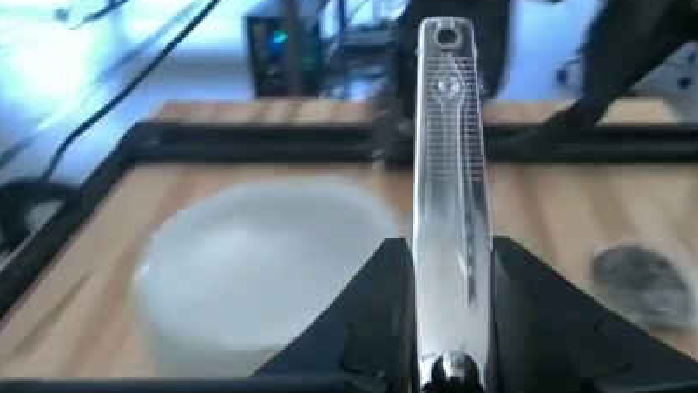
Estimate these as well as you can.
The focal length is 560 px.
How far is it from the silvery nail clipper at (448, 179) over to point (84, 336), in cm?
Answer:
~46.3 cm
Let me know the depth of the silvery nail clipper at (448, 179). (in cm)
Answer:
~10.7 cm
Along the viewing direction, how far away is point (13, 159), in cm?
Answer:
~259.1 cm
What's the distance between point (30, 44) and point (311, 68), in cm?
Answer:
~259.3 cm
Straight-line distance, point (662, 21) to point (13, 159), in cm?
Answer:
~286.6 cm
